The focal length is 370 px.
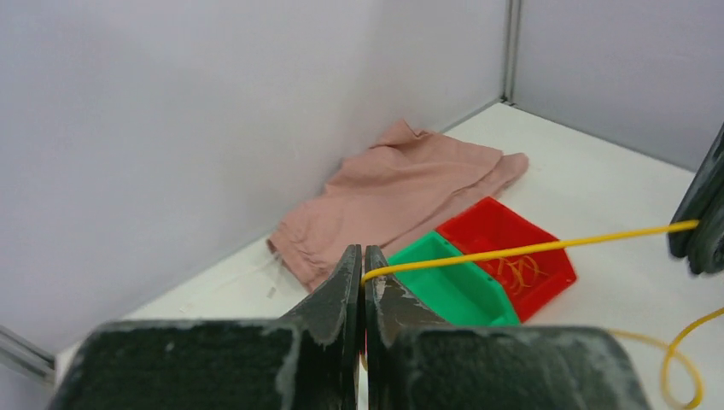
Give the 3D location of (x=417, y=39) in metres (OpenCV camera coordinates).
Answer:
(0.105, -0.355, 0.782)

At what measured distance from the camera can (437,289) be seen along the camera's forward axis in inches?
23.33

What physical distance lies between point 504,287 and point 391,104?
0.49 metres

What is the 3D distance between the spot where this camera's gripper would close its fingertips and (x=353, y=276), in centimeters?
4.2

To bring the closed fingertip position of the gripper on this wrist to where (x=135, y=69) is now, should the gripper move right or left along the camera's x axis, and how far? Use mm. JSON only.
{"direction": "left", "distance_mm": 329}

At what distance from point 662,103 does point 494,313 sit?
597 millimetres

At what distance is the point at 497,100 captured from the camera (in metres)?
1.04

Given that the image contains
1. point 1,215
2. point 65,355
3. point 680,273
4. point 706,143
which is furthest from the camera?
point 706,143

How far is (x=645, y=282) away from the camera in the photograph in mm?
542

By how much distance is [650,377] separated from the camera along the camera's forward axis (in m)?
0.45

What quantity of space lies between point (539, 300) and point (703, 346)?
0.20 metres

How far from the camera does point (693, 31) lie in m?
0.65

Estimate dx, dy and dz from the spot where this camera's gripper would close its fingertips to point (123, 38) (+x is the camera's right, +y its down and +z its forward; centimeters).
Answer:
(-33.1, -24.8, 34.7)

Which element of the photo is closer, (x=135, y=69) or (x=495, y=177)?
(x=135, y=69)

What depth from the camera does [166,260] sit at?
0.68m

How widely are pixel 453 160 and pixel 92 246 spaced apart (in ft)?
2.26

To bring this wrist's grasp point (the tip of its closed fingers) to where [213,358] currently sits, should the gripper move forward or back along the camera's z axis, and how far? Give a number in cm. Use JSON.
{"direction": "back", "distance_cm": 11.8}

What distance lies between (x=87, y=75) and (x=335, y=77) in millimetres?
391

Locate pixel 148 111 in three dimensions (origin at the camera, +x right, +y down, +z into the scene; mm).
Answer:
(-331, -144, 554)

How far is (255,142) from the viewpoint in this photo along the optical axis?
678mm

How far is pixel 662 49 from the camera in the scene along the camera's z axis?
0.70 meters

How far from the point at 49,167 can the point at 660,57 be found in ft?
3.48

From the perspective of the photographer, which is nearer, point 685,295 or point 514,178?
point 685,295

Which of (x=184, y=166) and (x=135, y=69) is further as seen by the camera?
(x=184, y=166)

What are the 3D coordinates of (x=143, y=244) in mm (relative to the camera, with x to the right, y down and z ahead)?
(-393, 67, 642)

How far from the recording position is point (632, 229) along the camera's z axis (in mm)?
614

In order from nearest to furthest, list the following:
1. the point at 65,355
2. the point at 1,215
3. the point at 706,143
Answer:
the point at 1,215 < the point at 65,355 < the point at 706,143
